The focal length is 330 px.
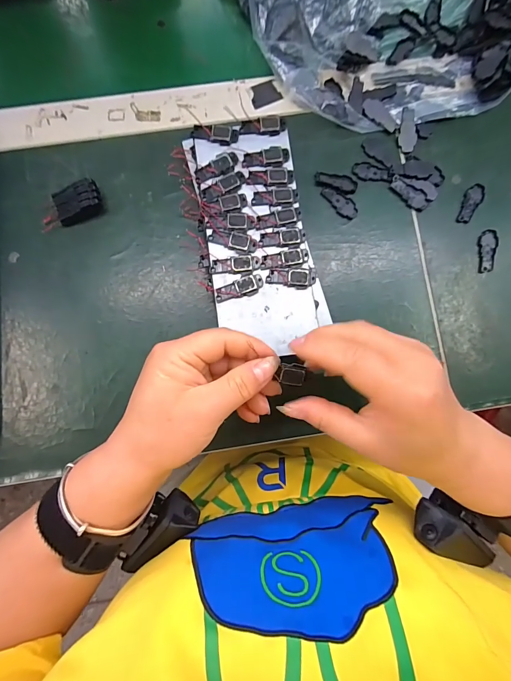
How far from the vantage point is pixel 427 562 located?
209 mm

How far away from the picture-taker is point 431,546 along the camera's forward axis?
0.735 feet

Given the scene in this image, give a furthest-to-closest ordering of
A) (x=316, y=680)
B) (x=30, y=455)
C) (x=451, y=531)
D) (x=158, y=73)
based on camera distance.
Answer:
(x=158, y=73)
(x=30, y=455)
(x=451, y=531)
(x=316, y=680)

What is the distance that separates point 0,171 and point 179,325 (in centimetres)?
22.0

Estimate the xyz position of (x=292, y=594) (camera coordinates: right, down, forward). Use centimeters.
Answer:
(2.2, 15.3, 20.0)

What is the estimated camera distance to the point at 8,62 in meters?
0.373

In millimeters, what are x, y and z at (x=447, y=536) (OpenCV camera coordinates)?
(128, 130, 221)

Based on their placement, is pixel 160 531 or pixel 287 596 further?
pixel 160 531

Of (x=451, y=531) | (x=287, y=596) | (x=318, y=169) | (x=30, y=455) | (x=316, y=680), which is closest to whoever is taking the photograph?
(x=316, y=680)

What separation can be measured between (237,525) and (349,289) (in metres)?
0.212

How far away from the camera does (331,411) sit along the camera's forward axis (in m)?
0.207

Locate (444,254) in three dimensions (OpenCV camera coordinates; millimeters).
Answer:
(172, -78, 302)

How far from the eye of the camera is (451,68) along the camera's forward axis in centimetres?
31.4

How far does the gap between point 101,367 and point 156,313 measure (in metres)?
0.065

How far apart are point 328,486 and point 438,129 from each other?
0.352m

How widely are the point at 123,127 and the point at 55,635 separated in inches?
16.30

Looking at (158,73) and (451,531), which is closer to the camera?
(451,531)

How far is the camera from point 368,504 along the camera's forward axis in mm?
258

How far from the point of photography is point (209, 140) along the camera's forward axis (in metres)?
0.277

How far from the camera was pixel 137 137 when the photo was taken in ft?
1.010

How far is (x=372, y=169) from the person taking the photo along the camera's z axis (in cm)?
30.8

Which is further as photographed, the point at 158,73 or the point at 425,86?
the point at 158,73

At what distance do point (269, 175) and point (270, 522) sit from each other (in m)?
0.272
